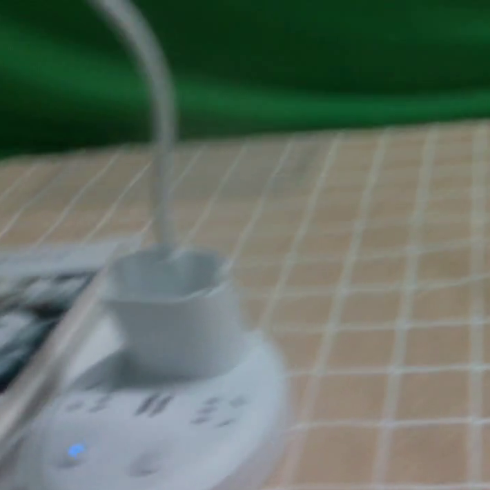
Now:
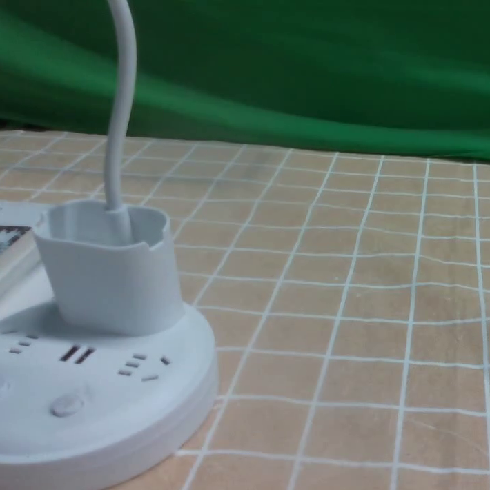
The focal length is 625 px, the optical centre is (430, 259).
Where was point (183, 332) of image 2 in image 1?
[249, 368]
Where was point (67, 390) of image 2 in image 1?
[148, 447]
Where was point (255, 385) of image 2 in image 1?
[327, 410]
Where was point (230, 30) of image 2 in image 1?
[257, 26]
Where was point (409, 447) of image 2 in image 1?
[486, 463]
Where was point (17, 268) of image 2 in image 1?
[88, 316]
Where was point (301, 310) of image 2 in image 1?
[364, 321]
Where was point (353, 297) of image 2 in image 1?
[415, 299]
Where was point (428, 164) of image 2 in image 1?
[480, 131]
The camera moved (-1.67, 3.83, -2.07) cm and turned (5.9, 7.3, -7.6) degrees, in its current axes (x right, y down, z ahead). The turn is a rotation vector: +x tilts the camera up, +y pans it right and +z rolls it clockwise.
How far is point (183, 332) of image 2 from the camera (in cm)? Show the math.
Same point in image 1: (249, 368)
Lens distortion: small
Without the rotation = (249, 368) rotated by (-5.9, -7.3, 7.6) degrees = (135, 410)
Shift in y = 410 - 332 = 78 px
Pixels from centre = 410 - 259 = 151 px
Depth = (focal length * move down - pixels from centre * move ahead) / shift = (625 * 3.83 - 151 * (-2.07)) / 78 = (2393.75 - (-312.57)) / 78 = 2706.32 / 78 = 34.7 cm
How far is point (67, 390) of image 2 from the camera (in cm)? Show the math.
Same point in image 1: (148, 447)
Lens distortion: small
Without the rotation = (148, 447) rotated by (-5.9, -7.3, 7.6) degrees = (3, 487)
Shift in y = 487 - 390 = 97 px
Pixels from centre = 487 - 259 = 228 px
Depth = (focal length * move down - pixels from centre * move ahead) / shift = (625 * 3.83 - 228 * (-2.07)) / 97 = (2393.75 - (-471.96)) / 97 = 2865.71 / 97 = 29.5 cm
